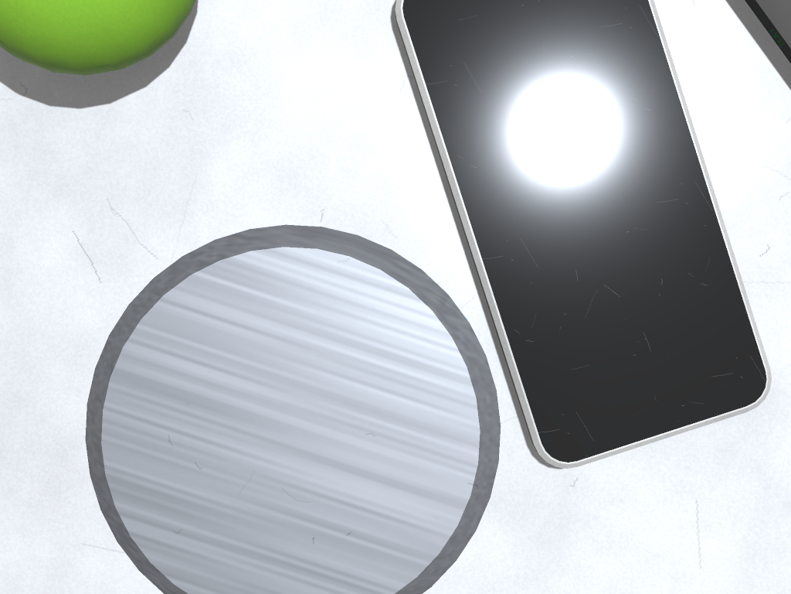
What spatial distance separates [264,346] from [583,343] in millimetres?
126

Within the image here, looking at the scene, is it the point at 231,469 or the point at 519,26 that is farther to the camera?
the point at 519,26

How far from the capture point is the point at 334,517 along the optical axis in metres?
0.175

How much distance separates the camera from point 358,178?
28.3cm

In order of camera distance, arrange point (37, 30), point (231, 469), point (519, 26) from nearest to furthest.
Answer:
point (231, 469) < point (37, 30) < point (519, 26)

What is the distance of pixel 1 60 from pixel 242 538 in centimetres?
17.4

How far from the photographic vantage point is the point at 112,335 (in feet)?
0.583

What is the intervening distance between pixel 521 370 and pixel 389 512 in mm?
109

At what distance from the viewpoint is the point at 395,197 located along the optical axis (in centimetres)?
28.4

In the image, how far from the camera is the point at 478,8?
0.899ft

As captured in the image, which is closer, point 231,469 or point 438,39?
point 231,469

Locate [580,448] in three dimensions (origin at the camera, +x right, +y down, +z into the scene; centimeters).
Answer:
(5.1, 4.2, 27.7)

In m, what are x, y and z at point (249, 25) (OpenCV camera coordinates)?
(-0.041, -0.076, 0.282)

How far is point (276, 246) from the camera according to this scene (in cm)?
17.4

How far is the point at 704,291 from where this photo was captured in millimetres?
276

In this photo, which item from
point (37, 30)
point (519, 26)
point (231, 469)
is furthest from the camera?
point (519, 26)

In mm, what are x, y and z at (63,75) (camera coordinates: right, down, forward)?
(-93, -62, 283)

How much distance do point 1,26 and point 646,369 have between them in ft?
0.612

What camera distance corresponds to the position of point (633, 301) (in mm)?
276

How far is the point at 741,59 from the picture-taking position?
0.926 feet

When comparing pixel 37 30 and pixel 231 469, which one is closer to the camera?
pixel 231 469

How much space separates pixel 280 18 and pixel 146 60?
0.040m

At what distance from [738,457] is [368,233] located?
0.122m
